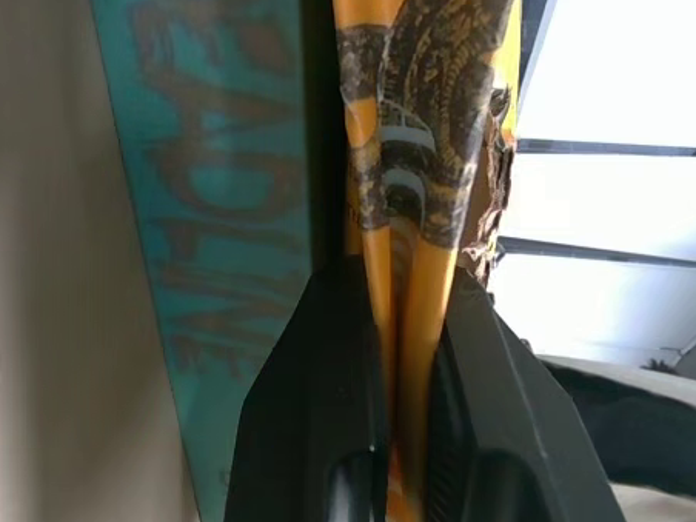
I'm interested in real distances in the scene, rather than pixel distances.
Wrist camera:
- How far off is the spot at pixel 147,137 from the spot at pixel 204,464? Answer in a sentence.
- The Euclidean distance from the spot at pixel 204,464 to the spot at pixel 147,137 measures 7.3 cm.
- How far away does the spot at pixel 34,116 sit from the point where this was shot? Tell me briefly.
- The depth of the spot at pixel 34,116 is 7.5 cm.
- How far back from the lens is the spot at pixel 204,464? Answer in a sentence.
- From the lens, the spot at pixel 204,464 is about 12.7 cm away.
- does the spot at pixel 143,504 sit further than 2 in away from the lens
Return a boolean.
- True
